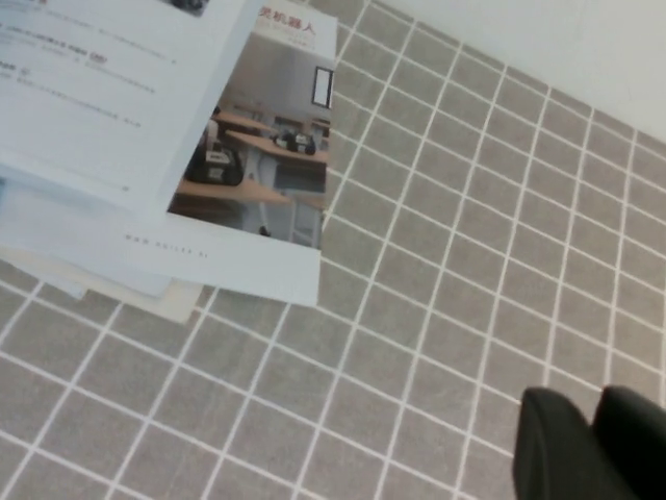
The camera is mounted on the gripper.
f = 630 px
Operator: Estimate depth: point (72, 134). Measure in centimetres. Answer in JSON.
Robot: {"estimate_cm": 38.8}
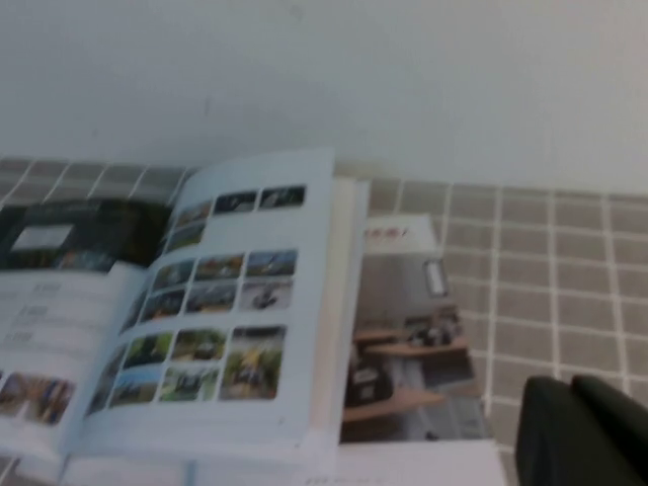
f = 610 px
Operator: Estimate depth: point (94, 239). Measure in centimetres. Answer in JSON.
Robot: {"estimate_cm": 58.0}
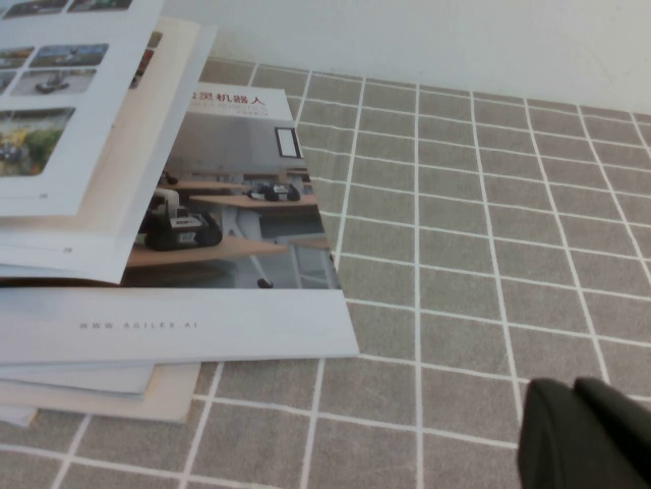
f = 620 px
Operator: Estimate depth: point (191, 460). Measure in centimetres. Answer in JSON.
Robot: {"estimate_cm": 25.7}
